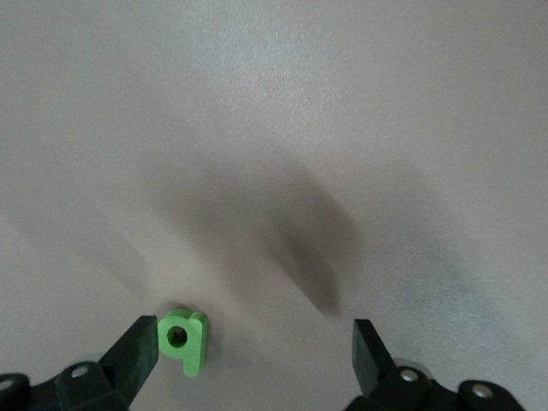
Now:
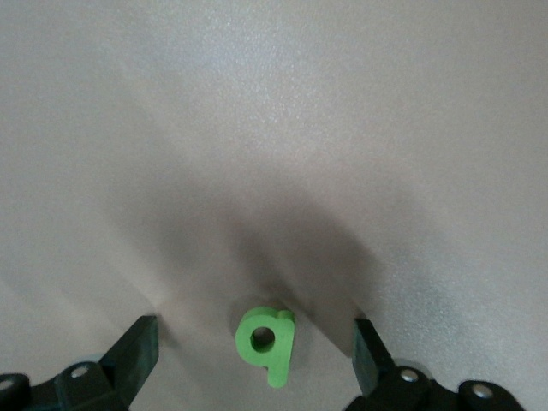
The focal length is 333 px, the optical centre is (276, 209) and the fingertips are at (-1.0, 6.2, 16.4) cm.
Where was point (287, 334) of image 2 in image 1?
[196, 332]
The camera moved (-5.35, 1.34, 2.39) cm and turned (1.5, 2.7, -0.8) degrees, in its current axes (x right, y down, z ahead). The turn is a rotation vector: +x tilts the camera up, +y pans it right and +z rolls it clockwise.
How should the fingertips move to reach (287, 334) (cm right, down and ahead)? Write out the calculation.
Same point in image 1: (196, 332)
Lens distortion: small
With the camera's turn undone = (196, 332) rotated by (-1.5, -2.7, 0.8) degrees = (176, 342)
Disparity in x = 176 - 287 = -111 px
Pixels from centre = 176 - 276 = -100 px
Depth = (focal length * move right - pixels from centre * move ahead) / disparity = (333 * (-5.35) - (-100) * 2.39) / (-111) = (-1781.55 - (-239)) / (-111) = -1542.55 / (-111) = 13.9 cm
Right of the camera = (x - centre x) * depth / focal length = (287 - 276) * 13.9 / 333 = 0.5 cm
Down from the camera = (y - centre y) * depth / focal length = (334 - 209) * 13.9 / 333 = 5.2 cm
From the fingertips = (right, down, depth) - fingertips = (0.5, 5.2, 13.9) - (-1.0, 6.2, 16.4) = (1.5, -1.0, -2.5) cm
Would the fingertips close on that exact spot? maybe
